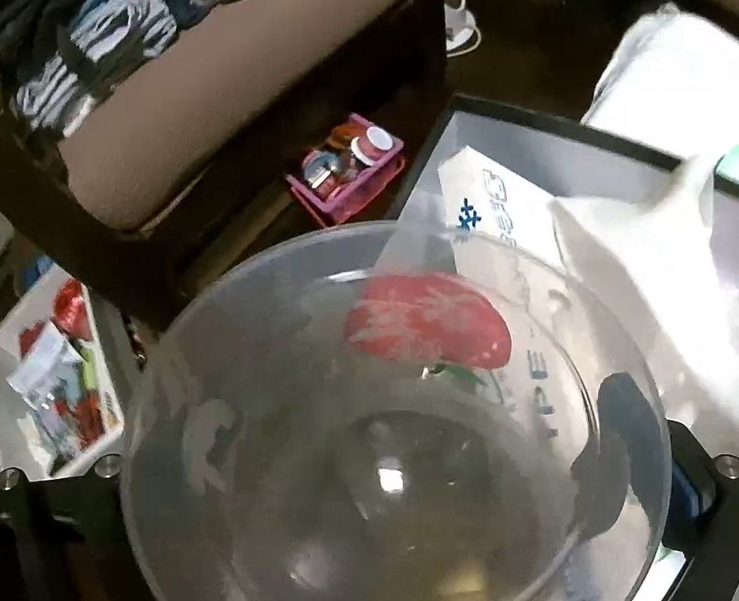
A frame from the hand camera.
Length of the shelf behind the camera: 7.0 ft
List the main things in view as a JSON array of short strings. ["clear round plastic container", "black gripper parts", "pink basket with small items", "pale bin with colourful packets", "dark-edged box", "white bag-like item", "brown cushioned seat", "folded fabric"]
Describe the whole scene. A clear, round plastic container fills the lower middle of the view, between black gripper parts at the left and right edges. Behind it are a dark-edged box holding white items, a small pink basket of assorted things and a pale bin of colourful packets. At the upper left, folded fabric rests on a brown cushioned seat with a dark frame.
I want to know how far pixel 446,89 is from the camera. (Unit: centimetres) 94.3 cm
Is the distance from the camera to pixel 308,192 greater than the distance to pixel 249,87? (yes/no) yes
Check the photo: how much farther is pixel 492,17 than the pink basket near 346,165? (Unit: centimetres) 27.1 cm
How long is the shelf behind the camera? 7.0 ft
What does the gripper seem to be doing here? Holding a clear round container
